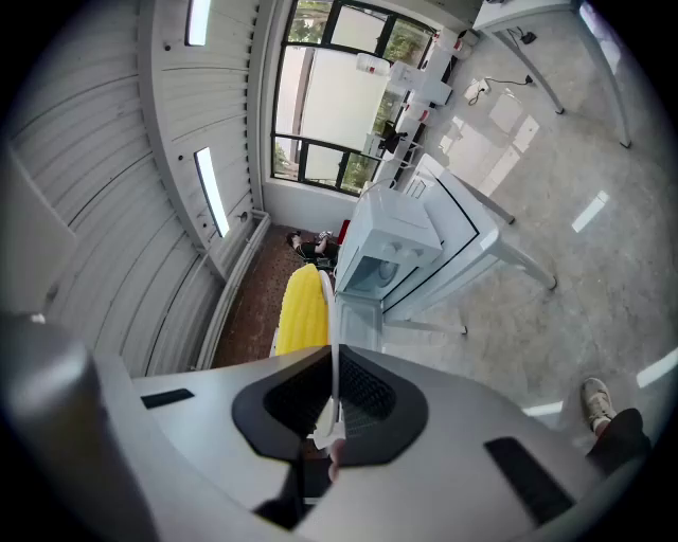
camera to the surface at 331,136 distance pls
Roughly is fine. Answer in a sentence.
The distance between the lens and the surface at 331,136 is 2.5m.

Estimate the camera's range to the surface at 237,233. Roughly is fine. Tell me briefly.
The surface at 237,233 lies at roughly 3.0m from the camera.

How far from the camera would you say the surface at 302,133 is? Roughly is fine. Tell me briefly.
From the lens, the surface at 302,133 is about 2.4m away.

Is the surface at 309,212 in excess of 5m from the lens? (yes/no)
no

Give me the depth of the surface at 283,167. Roughly is fine. Answer in a sentence.
The camera sees the surface at 283,167 at a depth of 3.0m.

Which is farther away in this picture, the surface at 449,245 or the surface at 225,294? Answer in a sentence.
Between the surface at 225,294 and the surface at 449,245, the one that lies farther from the camera is the surface at 225,294.

